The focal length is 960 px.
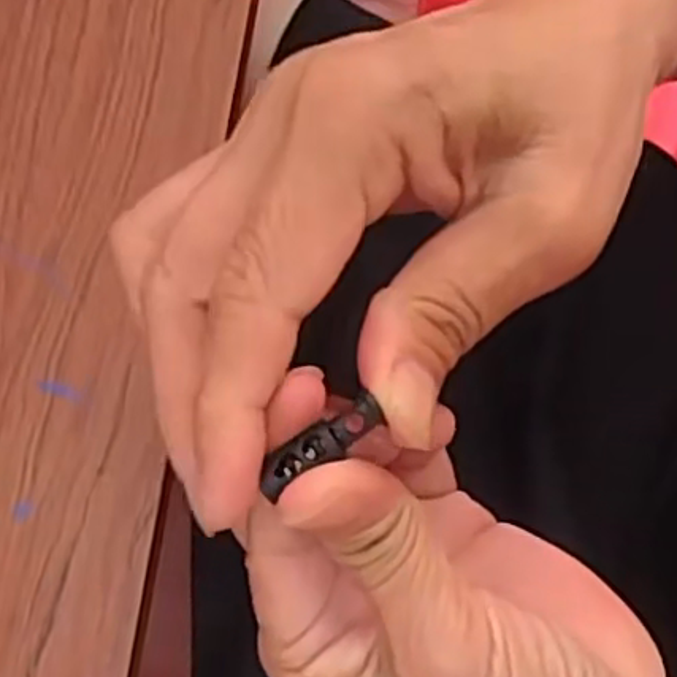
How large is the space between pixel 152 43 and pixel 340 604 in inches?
8.61

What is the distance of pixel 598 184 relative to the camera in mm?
197

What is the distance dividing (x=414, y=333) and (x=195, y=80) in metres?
0.182

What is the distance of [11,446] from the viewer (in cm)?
29.8

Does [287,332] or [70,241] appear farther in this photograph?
[70,241]

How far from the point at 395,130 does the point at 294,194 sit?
0.072 feet

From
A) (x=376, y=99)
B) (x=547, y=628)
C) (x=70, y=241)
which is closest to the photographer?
(x=376, y=99)

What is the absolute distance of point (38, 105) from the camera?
33.9 centimetres

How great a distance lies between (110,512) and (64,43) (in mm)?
166

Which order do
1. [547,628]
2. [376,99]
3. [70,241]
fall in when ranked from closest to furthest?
1. [376,99]
2. [547,628]
3. [70,241]

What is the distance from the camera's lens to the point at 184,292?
198 millimetres

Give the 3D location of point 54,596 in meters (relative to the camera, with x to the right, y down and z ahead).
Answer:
(-0.085, 0.078, 0.282)

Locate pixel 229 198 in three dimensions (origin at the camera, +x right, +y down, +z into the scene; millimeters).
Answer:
(-22, -28, 200)

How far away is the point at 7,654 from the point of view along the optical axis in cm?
27.7

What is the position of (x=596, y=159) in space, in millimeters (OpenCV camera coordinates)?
(52, -35, 198)

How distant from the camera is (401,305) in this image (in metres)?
0.197

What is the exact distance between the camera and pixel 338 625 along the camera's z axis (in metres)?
0.214

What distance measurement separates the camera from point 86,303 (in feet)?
1.022

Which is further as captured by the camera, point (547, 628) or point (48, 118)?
point (48, 118)

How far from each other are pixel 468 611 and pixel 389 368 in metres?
0.054

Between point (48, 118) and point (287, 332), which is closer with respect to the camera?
point (287, 332)

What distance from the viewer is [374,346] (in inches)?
7.68

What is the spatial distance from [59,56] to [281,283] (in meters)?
0.202
